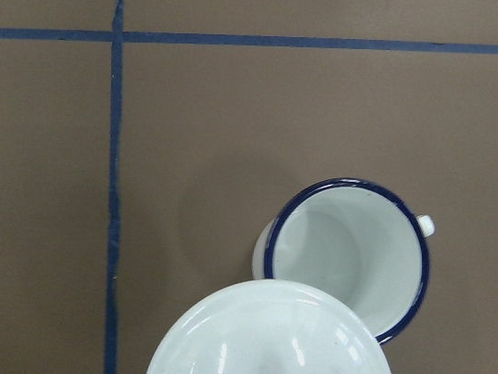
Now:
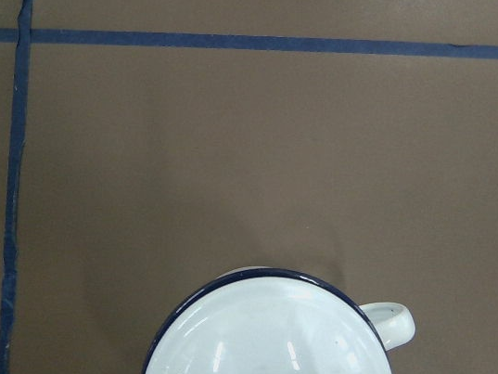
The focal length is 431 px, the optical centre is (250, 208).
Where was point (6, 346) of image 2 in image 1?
[114, 277]
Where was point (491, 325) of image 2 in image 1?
[480, 244]
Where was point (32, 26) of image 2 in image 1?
[124, 29]
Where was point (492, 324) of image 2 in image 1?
[480, 243]
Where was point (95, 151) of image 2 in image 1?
[178, 123]
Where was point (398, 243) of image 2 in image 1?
[408, 186]
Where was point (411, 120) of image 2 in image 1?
[410, 96]
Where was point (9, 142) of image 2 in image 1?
[110, 117]
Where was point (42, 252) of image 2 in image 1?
[140, 202]
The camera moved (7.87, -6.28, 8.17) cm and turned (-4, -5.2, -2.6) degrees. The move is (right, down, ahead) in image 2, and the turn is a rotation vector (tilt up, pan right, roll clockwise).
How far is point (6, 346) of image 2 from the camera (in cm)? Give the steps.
Match in image 1: (114, 277)
Lens distortion: small
Corrected for the turn = (114, 277) rotated by (4, 5.2, 2.6) degrees = (155, 240)
Disparity in x = 155 - 6 = 149 px
Pixels from centre = 155 - 250 = -95 px
Depth = (focal length * move right - pixels from centre * move ahead) / disparity = (431 * 7.87 - (-95) * 8.17) / 149 = (3391.97 - (-776.15)) / 149 = 4168.12 / 149 = 28.0 cm
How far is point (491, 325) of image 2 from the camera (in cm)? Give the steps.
Match in image 1: (480, 244)
Lens distortion: small
Corrected for the turn = (480, 244) rotated by (4, 5.2, 2.6) degrees = (530, 227)
Disparity in y = 227 - 325 = -98 px
Pixels from centre = 227 - 208 = 19 px
Depth = (focal length * move down - pixels from centre * move ahead) / disparity = (431 * (-6.28) - 19 * 8.17) / (-98) = (-2706.68 - 155.23) / (-98) = -2861.91 / (-98) = 29.2 cm
